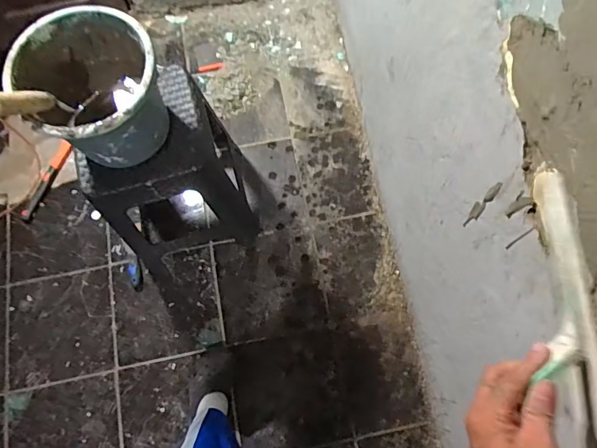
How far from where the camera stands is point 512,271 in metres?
0.607

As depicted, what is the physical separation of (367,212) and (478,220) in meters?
0.683

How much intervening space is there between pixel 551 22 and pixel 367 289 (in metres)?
0.950

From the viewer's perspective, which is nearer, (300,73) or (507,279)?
(507,279)

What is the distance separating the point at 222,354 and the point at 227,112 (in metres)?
0.768

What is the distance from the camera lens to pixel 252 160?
142.9 cm

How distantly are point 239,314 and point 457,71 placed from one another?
899mm

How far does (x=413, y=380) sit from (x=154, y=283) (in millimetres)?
791

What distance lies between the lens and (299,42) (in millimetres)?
1586

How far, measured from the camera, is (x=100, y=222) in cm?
133.3

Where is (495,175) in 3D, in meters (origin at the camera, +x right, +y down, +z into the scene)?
(0.266, -0.065, 0.599)

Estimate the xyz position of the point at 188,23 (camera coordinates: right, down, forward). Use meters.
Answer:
(-0.386, -0.703, 1.605)

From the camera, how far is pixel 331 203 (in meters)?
1.389

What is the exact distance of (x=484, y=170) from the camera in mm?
627

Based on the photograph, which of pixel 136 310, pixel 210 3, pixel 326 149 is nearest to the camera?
pixel 136 310

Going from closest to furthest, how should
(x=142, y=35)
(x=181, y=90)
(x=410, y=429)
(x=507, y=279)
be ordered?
(x=507, y=279)
(x=142, y=35)
(x=181, y=90)
(x=410, y=429)

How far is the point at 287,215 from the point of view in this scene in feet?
4.526

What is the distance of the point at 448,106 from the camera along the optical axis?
28.50 inches

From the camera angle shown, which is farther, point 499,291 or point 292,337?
point 292,337

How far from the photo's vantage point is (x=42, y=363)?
1.249 meters

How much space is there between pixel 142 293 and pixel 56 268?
259mm

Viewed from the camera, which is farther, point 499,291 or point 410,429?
point 410,429

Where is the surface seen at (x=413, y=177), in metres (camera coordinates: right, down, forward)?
(0.261, -0.104, 1.012)
